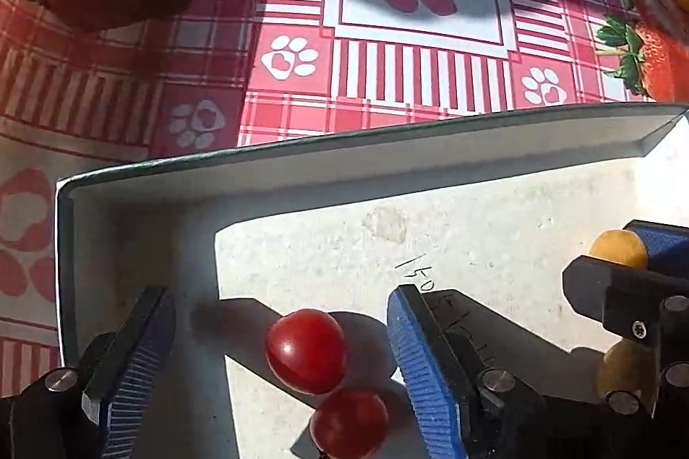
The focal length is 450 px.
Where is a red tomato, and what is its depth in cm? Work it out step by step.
Pixel: (305, 350)
Edges: (265, 352), (347, 352)
Span in pixels = 347 - 265 = 82 px
Physical span ≈ 2.2 cm
Distance from the camera = focal length * physical span / span in pixels = 450 * 2.2 / 82 = 12.1 cm
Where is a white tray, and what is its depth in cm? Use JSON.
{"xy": [131, 205], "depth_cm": 12.9}
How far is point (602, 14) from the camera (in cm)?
15.4
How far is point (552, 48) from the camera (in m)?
0.150
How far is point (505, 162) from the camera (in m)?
0.134
